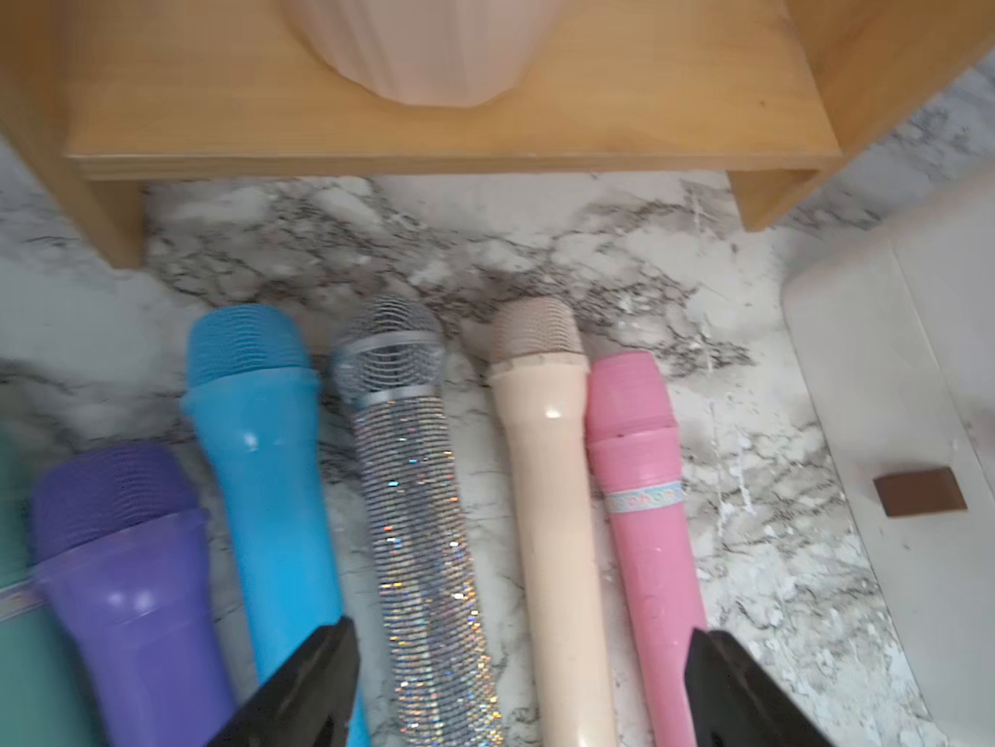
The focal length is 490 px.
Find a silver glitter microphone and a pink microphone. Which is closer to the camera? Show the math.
Silver glitter microphone: at (418, 531), depth ≈ 19.6 cm
Pink microphone: at (643, 517), depth ≈ 22.7 cm
Compare the depths: 19.6 < 22.7
Closer: silver glitter microphone
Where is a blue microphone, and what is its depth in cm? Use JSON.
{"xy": [266, 492], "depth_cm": 18.6}
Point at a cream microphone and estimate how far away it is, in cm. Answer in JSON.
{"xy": [552, 492], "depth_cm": 21.8}
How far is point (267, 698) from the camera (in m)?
0.07
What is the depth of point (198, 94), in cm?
17.5
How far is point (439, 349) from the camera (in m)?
0.22
